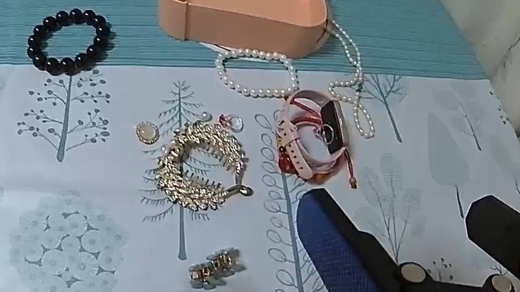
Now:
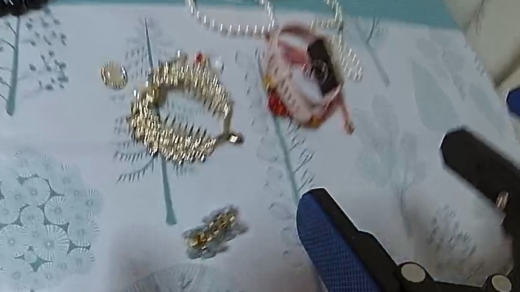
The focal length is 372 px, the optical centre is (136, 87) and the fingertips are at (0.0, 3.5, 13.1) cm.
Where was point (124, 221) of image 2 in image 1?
[144, 253]
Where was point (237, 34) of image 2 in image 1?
[259, 96]
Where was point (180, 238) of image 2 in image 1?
[187, 270]
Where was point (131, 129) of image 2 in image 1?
[156, 180]
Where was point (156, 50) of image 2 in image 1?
[185, 111]
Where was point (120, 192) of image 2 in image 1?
[143, 230]
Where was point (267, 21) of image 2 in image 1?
[288, 84]
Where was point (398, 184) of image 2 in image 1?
[396, 235]
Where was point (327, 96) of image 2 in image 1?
[333, 155]
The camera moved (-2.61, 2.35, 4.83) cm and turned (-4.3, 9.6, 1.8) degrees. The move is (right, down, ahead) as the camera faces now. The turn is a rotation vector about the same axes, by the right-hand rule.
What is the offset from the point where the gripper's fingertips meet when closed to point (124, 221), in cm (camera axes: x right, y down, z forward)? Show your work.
Match in image 1: (144, 253)
Lens distortion: significant, but it mostly cancels in the depth
Without the rotation = (144, 253) rotated by (4.3, -9.6, -1.8) degrees = (87, 222)
Disparity in x = 87 - 124 = -37 px
Pixels from centre = 87 - 136 = -49 px
Depth = (focal length × move right - pixels from centre × move ahead) / disparity = (372 × (-2.61) - (-49) × 4.83) / (-37) = (-970.92 - (-236.67)) / (-37) = -734.25 / (-37) = 19.8 cm
Right of the camera ≈ -0.7 cm
Down from the camera ≈ 7.5 cm
Offset = (right, down, depth) - fingertips = (-0.7, 7.5, 19.8) - (0.0, 3.5, 13.1) = (-0.7, 4.0, 6.7) cm
If I closed now, would that point be between the fingertips? no
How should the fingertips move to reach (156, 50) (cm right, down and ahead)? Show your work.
Match in image 1: (185, 111)
Lens distortion: small
Without the rotation = (185, 111) rotated by (4.3, -9.6, -1.8) degrees = (123, 82)
Disparity in x = 123 - 156 = -33 px
Pixels from centre = 123 - 136 = -13 px
Depth = (focal length × move right - pixels from centre × move ahead) / disparity = (372 × (-2.61) - (-13) × 4.83) / (-33) = (-970.92 - (-62.79)) / (-33) = -908.13 / (-33) = 27.5 cm
Right of the camera = (x - centre x) × depth / focal length = (156 - 136) × 27.5 / 372 = 1.5 cm
Down from the camera = (y - centre y) × depth / focal length = (50 - 87) × 27.5 / 372 = -2.7 cm
Offset = (right, down, depth) - fingertips = (1.5, -2.7, 27.5) - (0.0, 3.5, 13.1) = (1.5, -6.2, 14.4) cm
If I closed now, would that point be between the fingertips? no
